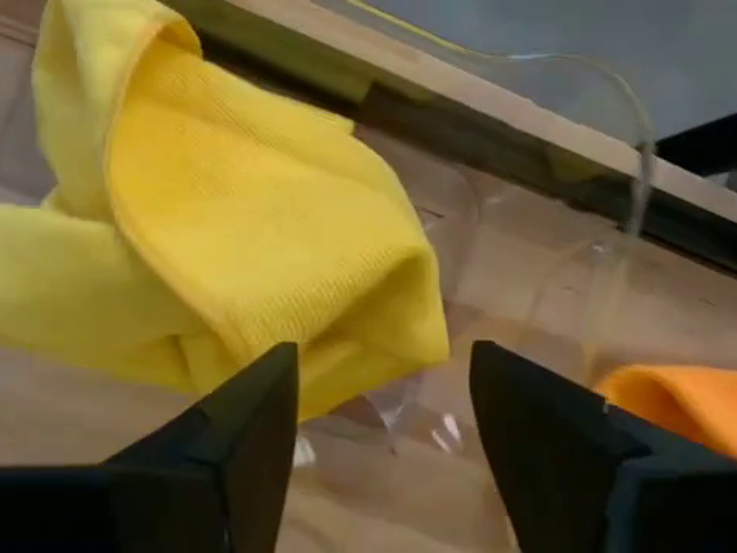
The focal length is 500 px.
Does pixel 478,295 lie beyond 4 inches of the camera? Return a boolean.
true
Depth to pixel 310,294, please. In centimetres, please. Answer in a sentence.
In camera coordinates, pixel 310,294 has a depth of 15.4 centimetres.
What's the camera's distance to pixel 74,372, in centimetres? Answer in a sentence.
Looking through the camera, pixel 74,372 is about 22.7 centimetres away.
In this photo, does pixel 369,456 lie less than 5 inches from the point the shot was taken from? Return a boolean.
false
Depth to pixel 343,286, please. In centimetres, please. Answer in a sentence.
From where the picture was taken, pixel 343,286 is about 16.0 centimetres away.
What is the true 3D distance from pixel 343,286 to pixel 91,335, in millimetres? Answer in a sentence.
From pixel 343,286 to pixel 91,335 it is 83 millimetres.
